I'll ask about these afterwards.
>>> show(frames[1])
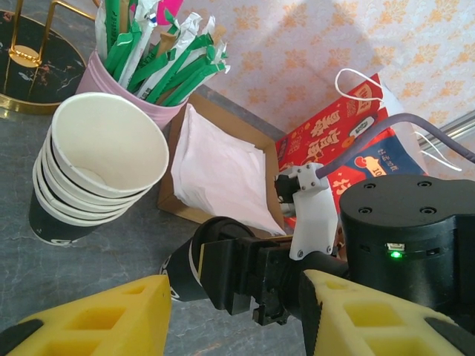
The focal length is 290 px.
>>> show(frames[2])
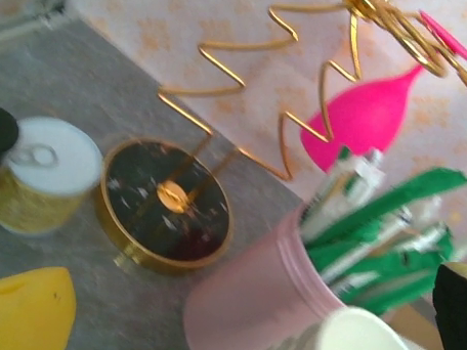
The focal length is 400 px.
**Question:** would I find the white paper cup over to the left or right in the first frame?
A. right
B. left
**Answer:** B

